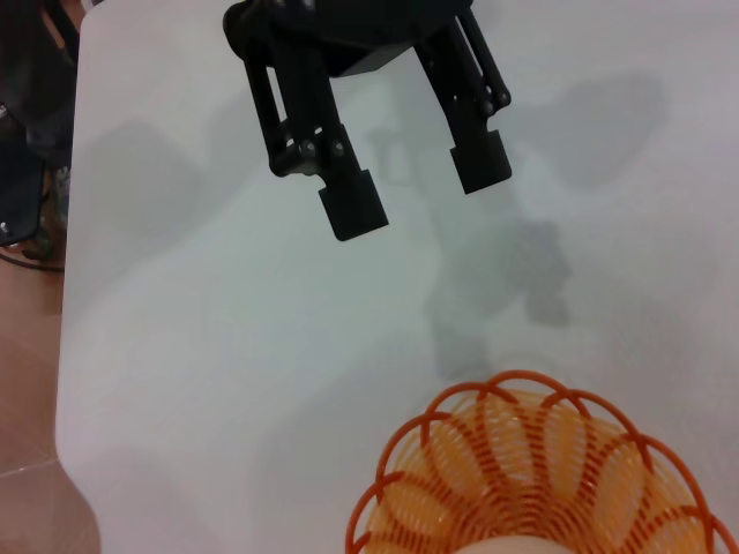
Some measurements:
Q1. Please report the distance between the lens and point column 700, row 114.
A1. Approx. 42.3 cm

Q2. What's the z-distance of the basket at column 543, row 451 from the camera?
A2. Approx. 28.7 cm

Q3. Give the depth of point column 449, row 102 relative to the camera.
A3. Approx. 25.0 cm

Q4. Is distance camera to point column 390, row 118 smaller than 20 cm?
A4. Nope

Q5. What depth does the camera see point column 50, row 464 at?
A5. Approx. 122.2 cm

